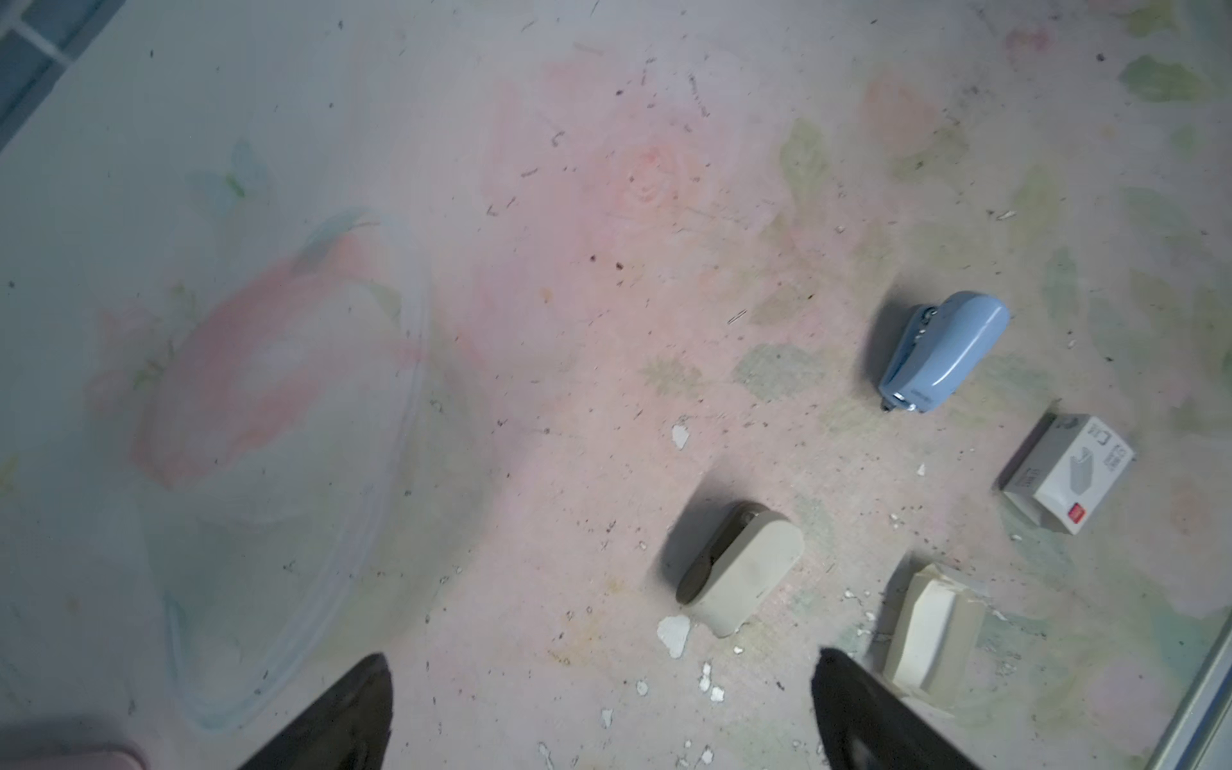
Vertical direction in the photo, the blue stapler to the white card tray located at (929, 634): down.
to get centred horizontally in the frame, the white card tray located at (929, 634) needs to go left.
